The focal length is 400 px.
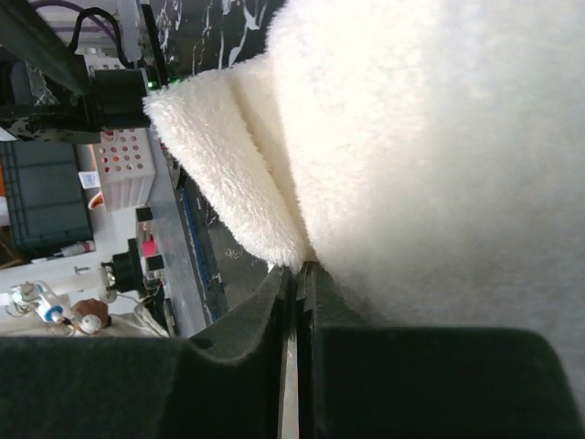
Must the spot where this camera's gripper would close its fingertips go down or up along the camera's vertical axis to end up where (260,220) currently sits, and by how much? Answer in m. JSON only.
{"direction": "up", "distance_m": 0.018}

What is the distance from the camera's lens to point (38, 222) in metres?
2.205

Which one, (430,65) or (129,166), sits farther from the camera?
(129,166)

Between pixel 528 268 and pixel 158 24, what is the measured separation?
42.7 centimetres

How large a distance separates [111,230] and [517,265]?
247.7 centimetres

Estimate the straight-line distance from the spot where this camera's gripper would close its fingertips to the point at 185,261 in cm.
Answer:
41.6

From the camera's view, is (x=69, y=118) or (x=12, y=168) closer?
(x=69, y=118)

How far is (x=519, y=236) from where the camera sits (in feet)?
0.265

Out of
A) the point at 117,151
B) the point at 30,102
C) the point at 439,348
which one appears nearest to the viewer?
the point at 439,348

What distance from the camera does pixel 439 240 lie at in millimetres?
98

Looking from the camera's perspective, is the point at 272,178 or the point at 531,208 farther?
the point at 272,178

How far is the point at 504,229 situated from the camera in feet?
0.273

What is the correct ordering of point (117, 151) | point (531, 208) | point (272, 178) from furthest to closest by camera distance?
point (117, 151) → point (272, 178) → point (531, 208)

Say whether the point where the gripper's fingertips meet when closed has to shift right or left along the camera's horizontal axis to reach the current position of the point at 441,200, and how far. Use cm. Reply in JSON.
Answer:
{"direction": "right", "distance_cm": 3.5}

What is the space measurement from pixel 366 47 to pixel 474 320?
74 mm

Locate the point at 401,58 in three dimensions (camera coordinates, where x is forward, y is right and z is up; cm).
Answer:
(9.6, 2.7, 3.9)

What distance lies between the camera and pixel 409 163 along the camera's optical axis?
10.1 cm

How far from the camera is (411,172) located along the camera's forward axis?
0.332 feet

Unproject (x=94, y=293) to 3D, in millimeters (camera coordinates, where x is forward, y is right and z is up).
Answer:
(1085, -525, -196)

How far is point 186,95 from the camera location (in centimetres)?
14.0

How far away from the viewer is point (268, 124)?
14.5 centimetres

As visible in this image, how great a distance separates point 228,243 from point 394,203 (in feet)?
0.707

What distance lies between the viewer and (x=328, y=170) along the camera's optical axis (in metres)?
0.127

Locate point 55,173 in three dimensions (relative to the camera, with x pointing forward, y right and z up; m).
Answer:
(2.218, -1.277, 0.249)

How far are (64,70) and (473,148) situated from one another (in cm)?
13.8

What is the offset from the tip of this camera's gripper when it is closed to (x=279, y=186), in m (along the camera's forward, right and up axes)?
(0.001, -0.007, 0.031)
